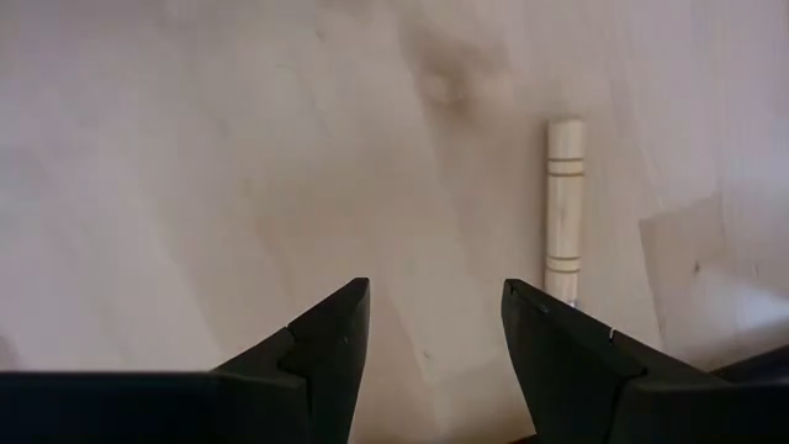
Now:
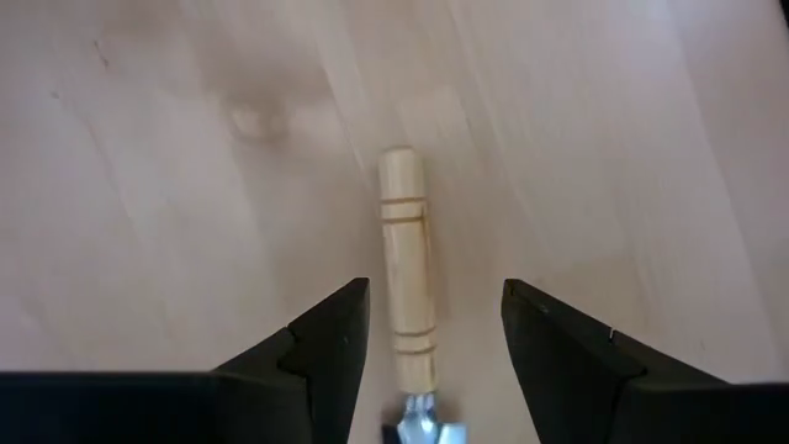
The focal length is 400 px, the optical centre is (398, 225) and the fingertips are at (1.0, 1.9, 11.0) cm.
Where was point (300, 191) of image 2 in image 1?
[478, 147]
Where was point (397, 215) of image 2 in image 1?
[563, 170]
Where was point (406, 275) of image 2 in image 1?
[565, 215]
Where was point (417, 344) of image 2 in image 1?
[567, 266]
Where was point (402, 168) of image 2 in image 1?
[570, 135]
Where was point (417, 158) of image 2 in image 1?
[582, 127]
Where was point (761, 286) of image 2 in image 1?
out of view
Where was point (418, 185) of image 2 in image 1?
[581, 148]
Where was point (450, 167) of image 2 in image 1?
[596, 126]
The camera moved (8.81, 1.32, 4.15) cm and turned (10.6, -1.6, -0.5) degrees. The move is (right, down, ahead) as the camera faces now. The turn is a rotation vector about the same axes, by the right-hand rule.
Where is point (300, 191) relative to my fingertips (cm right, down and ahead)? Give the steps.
Match in image 1: (478, 147)
Lens distortion: small
Corrected for the turn = (478, 147) rotated by (-10.6, 1.6, 0.5) degrees = (488, 222)
Parallax in x = 488 − 300 = 188 px
Pixels from centre = 488 − 398 = 90 px
Depth = (focal length × move right − pixels from centre × move ahead) / parallax = (400 × 8.81 − 90 × 4.15) / 188 = (3524 − 373.5) / 188 = 3150.5 / 188 = 16.8 cm
Right of the camera = (x − centre x) × depth / focal length = (300 − 398) × 16.8 / 400 = -4.1 cm
Down from the camera = (y − centre y) × depth / focal length = (191 − 225) × 16.8 / 400 = -1.4 cm
From the fingertips = (right, down, depth) − fingertips = (-4.1, -1.4, 16.8) − (1.0, 1.9, 11.0) = (-5.1, -3.3, 5.8) cm
Between the fingers? no
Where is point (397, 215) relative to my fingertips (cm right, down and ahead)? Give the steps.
Match in image 1: (563, 170)
Lens distortion: small
Corrected for the turn = (563, 170) rotated by (-10.6, 1.6, 0.5) degrees = (575, 246)
Parallax in x = 575 − 397 = 178 px
Pixels from centre = 575 − 398 = 177 px
Depth = (focal length × move right − pixels from centre × move ahead) / parallax = (400 × 8.81 − 177 × 4.15) / 178 = (3524 − 734.55) / 178 = 2789.45 / 178 = 15.7 cm
Right of the camera = (x − centre x) × depth / focal length = (397 − 398) × 15.7 / 400 = 0.0 cm
Down from the camera = (y − centre y) × depth / focal length = (215 − 225) × 15.7 / 400 = -0.4 cm
From the fingertips = (right, down, depth) − fingertips = (0.0, -0.4, 15.7) − (1.0, 1.9, 11.0) = (-1.0, -2.3, 4.7) cm
Between the fingers? no
